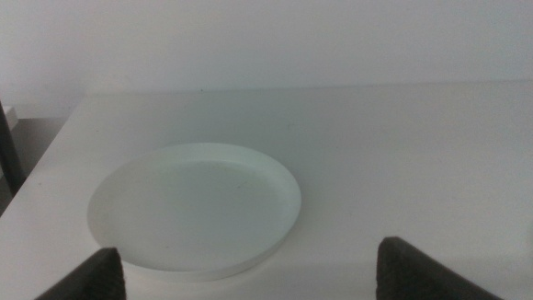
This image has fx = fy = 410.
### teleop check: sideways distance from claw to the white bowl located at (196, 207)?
left by 0.045 m

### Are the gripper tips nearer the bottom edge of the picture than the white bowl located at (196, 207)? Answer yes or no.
yes

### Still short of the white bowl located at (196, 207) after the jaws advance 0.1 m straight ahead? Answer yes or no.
yes

